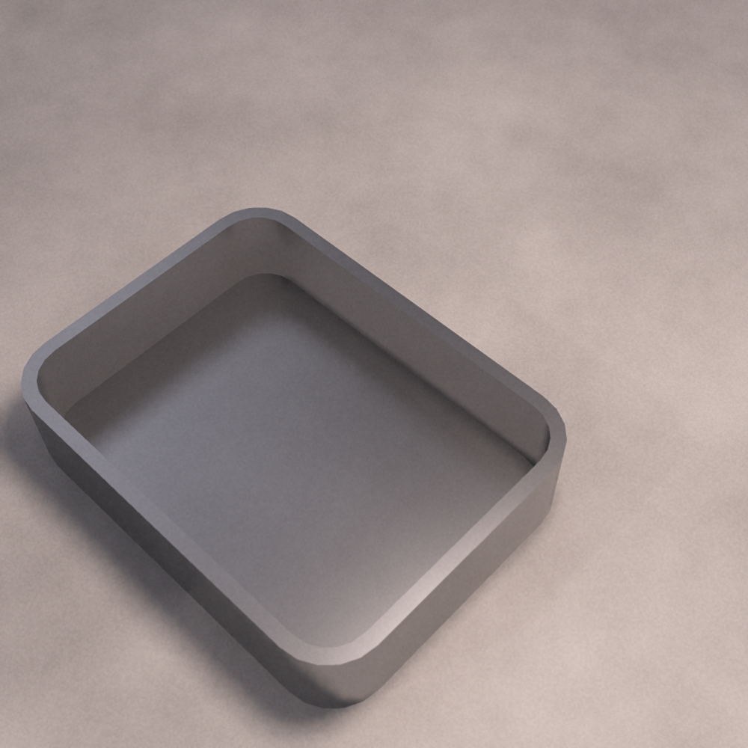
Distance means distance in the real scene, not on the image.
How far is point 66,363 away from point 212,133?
118mm

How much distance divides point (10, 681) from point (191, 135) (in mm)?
194

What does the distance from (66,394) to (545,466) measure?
0.133 metres

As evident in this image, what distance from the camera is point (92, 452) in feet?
0.901

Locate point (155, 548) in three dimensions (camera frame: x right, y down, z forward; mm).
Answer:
(-54, 43, 276)

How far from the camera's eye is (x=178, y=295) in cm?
32.0

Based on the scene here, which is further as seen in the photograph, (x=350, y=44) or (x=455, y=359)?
(x=350, y=44)

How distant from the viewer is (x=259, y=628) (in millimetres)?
247

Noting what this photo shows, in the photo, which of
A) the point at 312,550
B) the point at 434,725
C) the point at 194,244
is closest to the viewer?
the point at 434,725

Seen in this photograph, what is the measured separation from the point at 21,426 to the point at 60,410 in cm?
1.4

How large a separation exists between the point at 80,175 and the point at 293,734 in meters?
0.203

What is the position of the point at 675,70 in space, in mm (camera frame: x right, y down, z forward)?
(108, -109, 399)

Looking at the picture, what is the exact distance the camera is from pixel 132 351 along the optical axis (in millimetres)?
319

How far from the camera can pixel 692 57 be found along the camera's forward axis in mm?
403

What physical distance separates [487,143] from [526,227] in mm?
40

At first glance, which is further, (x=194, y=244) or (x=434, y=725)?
(x=194, y=244)

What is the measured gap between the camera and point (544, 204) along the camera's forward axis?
14.19 inches

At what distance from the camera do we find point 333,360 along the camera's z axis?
32.1 centimetres

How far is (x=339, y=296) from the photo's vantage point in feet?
1.055

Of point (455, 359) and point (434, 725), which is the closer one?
point (434, 725)

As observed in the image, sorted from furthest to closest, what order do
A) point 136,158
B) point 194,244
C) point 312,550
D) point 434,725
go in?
point 136,158
point 194,244
point 312,550
point 434,725

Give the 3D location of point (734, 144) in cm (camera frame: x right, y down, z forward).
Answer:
(12.2, -7.7, 37.6)

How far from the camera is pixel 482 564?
0.271m
